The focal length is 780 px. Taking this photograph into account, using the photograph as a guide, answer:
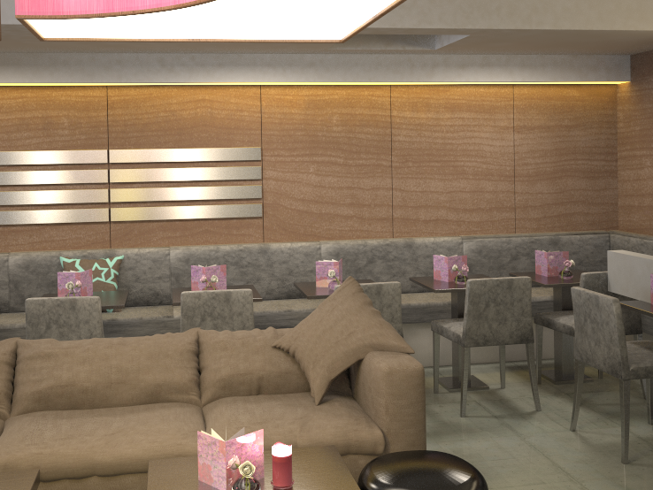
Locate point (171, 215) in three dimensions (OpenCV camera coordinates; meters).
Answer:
(-1.09, -0.21, 5.48)

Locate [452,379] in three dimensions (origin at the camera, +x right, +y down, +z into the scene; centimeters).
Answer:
(80, 85, 510)

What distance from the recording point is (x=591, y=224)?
20.2 ft

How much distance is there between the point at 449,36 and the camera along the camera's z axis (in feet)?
16.5

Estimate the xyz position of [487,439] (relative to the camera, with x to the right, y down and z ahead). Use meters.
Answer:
(0.82, 0.98, 4.12)

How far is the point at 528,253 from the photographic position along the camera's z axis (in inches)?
231

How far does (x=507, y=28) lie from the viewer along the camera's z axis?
4502 mm

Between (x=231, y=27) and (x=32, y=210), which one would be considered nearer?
(x=231, y=27)

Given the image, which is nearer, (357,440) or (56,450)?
(56,450)

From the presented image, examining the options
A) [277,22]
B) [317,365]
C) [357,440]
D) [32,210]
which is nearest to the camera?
[277,22]

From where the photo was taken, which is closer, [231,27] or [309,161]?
[231,27]

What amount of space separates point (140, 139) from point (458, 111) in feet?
7.73

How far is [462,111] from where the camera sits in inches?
230

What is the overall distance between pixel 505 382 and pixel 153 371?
255 cm

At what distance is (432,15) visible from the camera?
4.40 meters

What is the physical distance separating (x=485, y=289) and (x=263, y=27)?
2264 millimetres

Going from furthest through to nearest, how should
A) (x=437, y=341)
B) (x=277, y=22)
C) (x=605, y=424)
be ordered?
(x=437, y=341) > (x=605, y=424) > (x=277, y=22)

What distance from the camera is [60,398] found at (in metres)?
3.32

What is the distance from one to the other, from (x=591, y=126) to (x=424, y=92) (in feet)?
4.50

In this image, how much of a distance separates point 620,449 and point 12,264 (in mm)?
3797

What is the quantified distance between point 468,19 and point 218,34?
2126mm

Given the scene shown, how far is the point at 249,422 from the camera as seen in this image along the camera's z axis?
3.16 metres

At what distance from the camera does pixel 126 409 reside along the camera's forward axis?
3364mm
